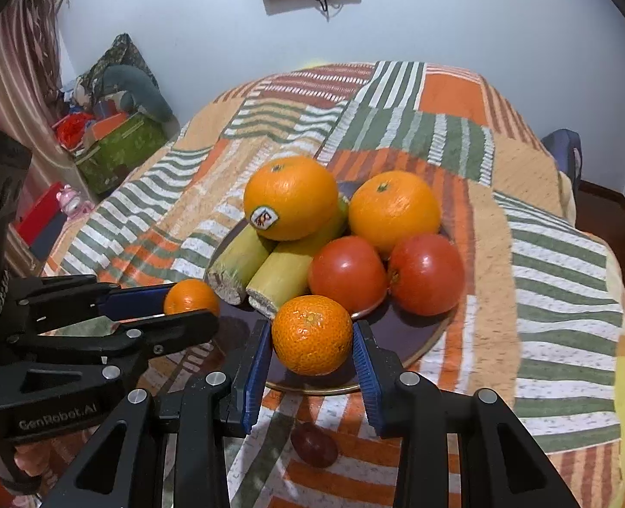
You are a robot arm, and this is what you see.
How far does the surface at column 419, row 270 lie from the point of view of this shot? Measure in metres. 0.131 metres
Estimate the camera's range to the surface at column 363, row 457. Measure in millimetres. 108 millimetres
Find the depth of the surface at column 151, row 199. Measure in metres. 0.346 metres
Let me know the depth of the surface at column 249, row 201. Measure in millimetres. 162 millimetres
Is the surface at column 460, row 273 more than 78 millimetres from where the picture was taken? yep
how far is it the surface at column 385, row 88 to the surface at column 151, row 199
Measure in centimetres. 42.6 centimetres
